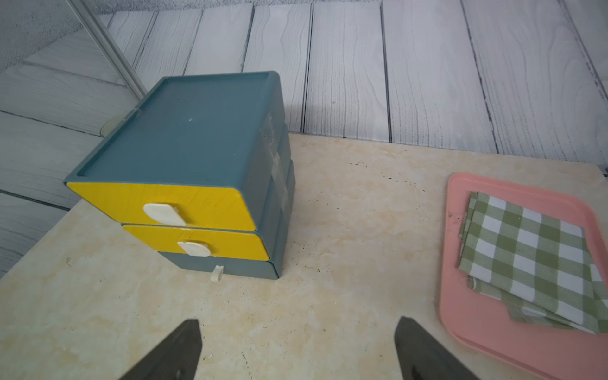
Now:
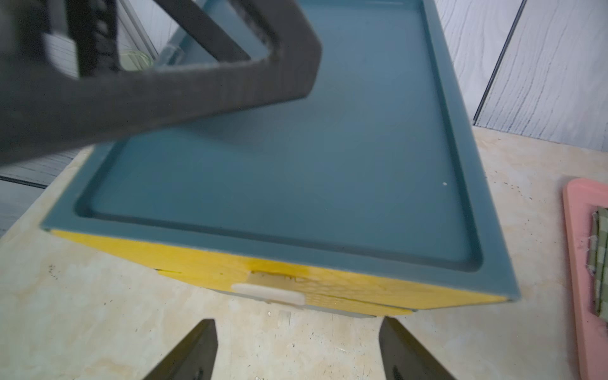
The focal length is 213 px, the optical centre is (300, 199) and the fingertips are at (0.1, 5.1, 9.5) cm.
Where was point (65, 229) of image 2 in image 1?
[72, 181]
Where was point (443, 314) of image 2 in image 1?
[341, 275]
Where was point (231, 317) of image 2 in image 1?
[186, 285]
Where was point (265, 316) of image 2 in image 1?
[210, 283]
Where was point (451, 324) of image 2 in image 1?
[347, 282]
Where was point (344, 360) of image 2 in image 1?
[263, 310]
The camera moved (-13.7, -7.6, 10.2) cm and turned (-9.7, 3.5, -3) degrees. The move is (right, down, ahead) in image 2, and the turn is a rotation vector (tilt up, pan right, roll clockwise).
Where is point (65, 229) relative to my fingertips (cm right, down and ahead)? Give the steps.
Match in image 1: (72, 181)
Lens distortion: small
Corrected for the turn = (72, 181) rotated by (9.7, -3.5, 3) degrees = (35, 127)
Parallax in y = 127 − 229 = -102 px
Pixels from centre = 127 − 199 = -72 px
Depth = (focal length × move down − pixels from centre × move ahead) / parallax = (213 × (-7.6) − (-72) × 10.2) / (-102) = (-1618.8 − (-734.4)) / (-102) = -884.4 / (-102) = 8.7 cm
Right of the camera = (x − centre x) × depth / focal length = (65 − 300) × 8.7 / 213 = -9.6 cm
Down from the camera = (y − centre y) × depth / focal length = (229 − 199) × 8.7 / 213 = 1.2 cm
Offset = (right, down, depth) − fingertips = (-9.6, 1.2, 8.7) − (0.1, 5.1, 9.5) = (-9.7, -3.9, -0.8) cm
Would the fingertips close on that exact spot? no
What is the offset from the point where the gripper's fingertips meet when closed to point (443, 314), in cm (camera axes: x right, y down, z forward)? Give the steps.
Match in image 1: (341, 275)
Lens distortion: small
Corrected for the turn = (341, 275) rotated by (9.7, -3.5, 3) degrees = (323, 237)
Parallax in x = 323 − 443 = -120 px
Pixels from centre = 323 − 300 = 23 px
Depth = (focal length × move right − pixels from centre × move ahead) / parallax = (213 × (-13.7) − 23 × 10.2) / (-120) = (-2918.1 − 234.6) / (-120) = -3152.7 / (-120) = 26.3 cm
Right of the camera ≈ 17.8 cm
Down from the camera ≈ 13.2 cm
Offset = (right, down, depth) − fingertips = (17.8, 13.2, 26.3) − (0.1, 5.1, 9.5) = (17.7, 8.1, 16.8) cm
Would the fingertips close on that exact spot? no
